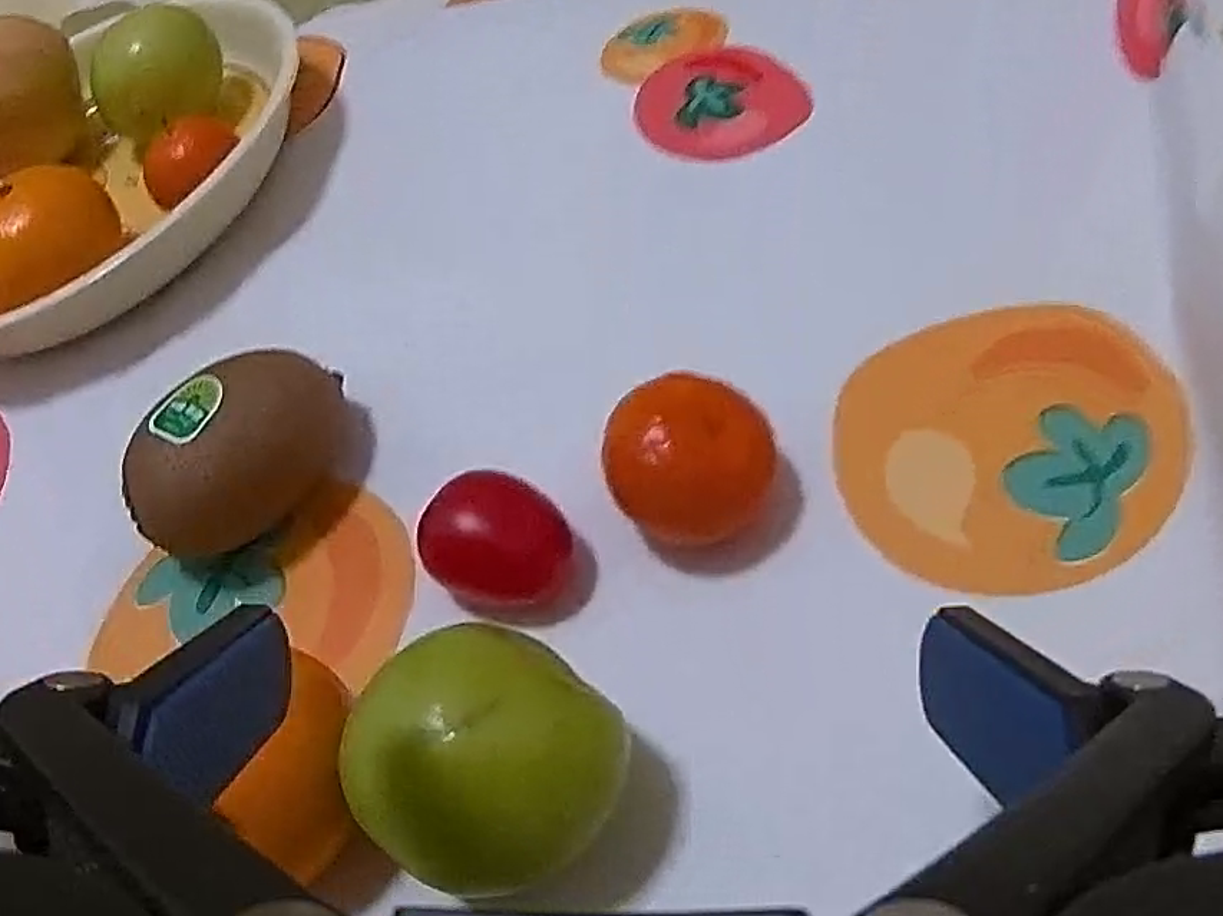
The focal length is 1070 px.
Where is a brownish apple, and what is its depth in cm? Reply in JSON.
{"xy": [12, 95], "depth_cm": 37.0}
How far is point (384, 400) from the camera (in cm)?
29.9
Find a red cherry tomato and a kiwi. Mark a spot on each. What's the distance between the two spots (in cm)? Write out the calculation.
Red cherry tomato: pixel (493, 538), depth ≈ 23.5 cm
Kiwi: pixel (237, 452), depth ≈ 25.3 cm
Difference across the image ≈ 6.8 cm
Depth difference = 25.3 − 23.5 = 1.8 cm
Total distance = √(difference across the image² + depth difference²) = √(6.8² + 1.8²) = 7.0 cm
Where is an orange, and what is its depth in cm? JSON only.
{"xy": [35, 238], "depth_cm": 31.5}
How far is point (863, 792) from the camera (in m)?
0.201
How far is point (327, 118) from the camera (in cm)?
40.0
